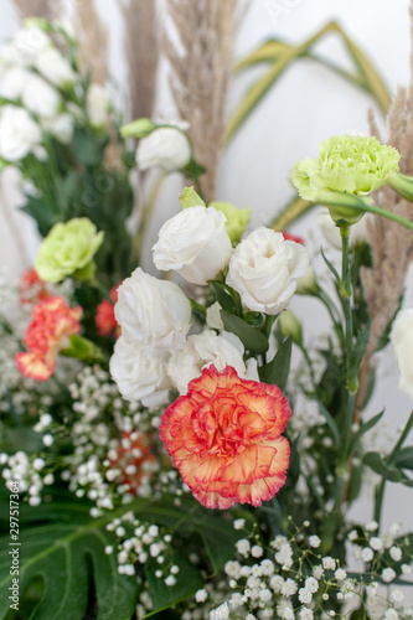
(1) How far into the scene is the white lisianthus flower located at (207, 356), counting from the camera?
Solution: 45.3 cm
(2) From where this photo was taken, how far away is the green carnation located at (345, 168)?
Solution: 40.5 cm
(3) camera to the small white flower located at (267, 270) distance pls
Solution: 42.8 cm
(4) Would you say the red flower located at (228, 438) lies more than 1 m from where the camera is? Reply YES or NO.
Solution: NO
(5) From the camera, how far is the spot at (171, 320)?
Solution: 46.1 cm
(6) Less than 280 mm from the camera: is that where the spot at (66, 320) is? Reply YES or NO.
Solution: NO
